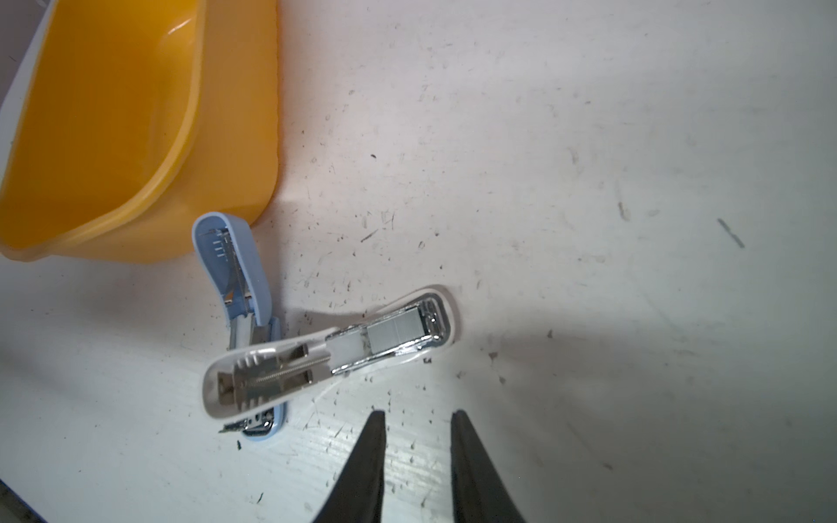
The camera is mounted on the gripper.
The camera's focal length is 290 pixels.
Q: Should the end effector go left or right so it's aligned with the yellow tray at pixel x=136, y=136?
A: left
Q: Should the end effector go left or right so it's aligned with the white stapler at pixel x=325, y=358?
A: left
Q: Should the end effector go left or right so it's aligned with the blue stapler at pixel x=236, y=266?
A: left
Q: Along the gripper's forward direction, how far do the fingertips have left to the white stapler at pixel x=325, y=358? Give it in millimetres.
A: Roughly 50 mm.
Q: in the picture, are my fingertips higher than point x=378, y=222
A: No.
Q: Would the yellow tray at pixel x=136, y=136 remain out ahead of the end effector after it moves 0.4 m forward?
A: no
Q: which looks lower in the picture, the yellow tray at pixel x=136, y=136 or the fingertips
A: The fingertips are lower in the picture.
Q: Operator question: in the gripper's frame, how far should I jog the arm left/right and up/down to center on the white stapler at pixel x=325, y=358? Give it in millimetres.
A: Move the gripper 44 mm to the left and 22 mm down.
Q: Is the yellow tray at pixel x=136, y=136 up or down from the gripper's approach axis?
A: In the gripper's own frame, pointing straight at the yellow tray at pixel x=136, y=136 requires the gripper to move up.
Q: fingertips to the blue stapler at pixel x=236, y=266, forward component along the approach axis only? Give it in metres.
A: Around 0.080 m to go.
